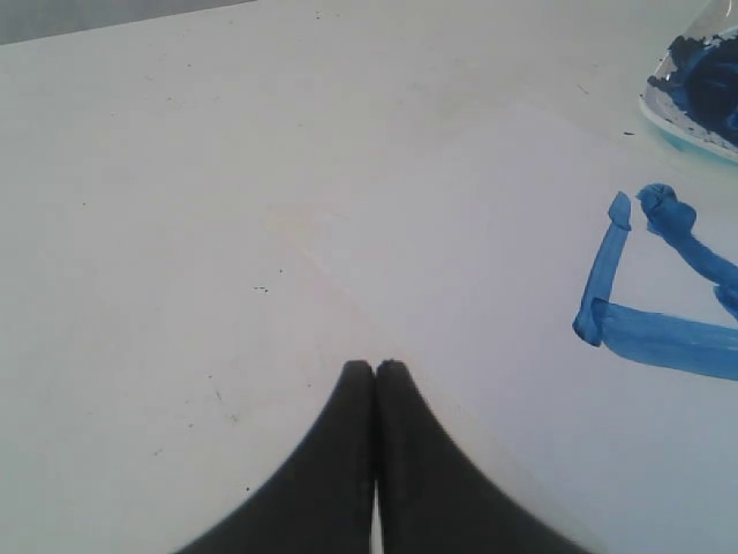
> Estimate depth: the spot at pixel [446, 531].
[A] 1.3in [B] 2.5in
B
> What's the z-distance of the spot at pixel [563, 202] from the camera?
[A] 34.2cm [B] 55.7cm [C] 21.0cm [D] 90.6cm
A
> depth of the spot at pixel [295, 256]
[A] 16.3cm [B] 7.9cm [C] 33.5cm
C
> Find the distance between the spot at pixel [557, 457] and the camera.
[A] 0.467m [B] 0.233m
B
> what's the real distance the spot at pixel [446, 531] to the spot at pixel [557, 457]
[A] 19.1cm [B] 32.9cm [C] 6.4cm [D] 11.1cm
A
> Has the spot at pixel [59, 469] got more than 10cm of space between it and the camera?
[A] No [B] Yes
B
